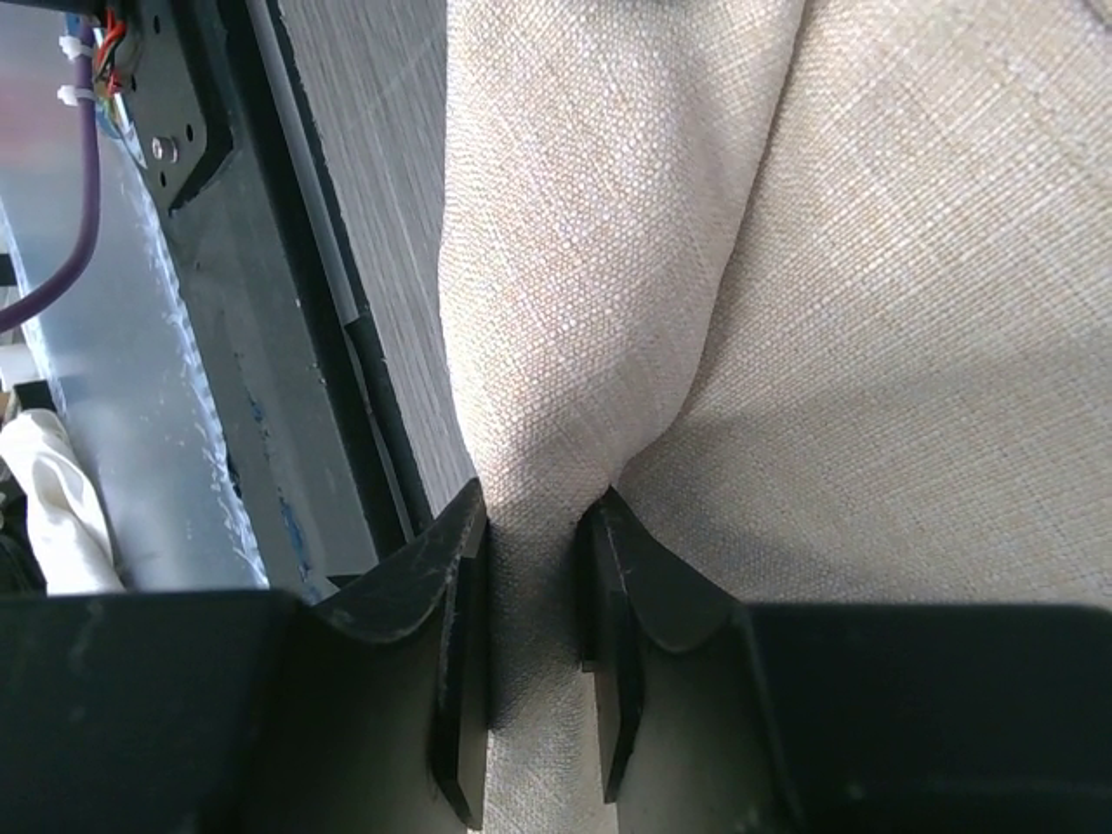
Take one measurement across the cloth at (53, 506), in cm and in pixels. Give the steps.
Physical size ≈ 5.3 cm
Edges: (28, 516), (94, 493)
Apparent size = sqrt((94 - 28)^2 + (516 - 493)^2) = 70 px
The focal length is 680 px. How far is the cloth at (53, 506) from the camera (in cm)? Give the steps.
Distance = focal length * physical size / apparent size = 680 * 5.3 / 70 = 51.5 cm
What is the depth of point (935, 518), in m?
0.103
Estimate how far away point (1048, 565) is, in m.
0.094
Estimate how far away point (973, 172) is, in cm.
9.0
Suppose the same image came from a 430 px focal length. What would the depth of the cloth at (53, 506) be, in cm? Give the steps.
Distance = focal length * physical size / apparent size = 430 * 5.3 / 70 = 32.6 cm
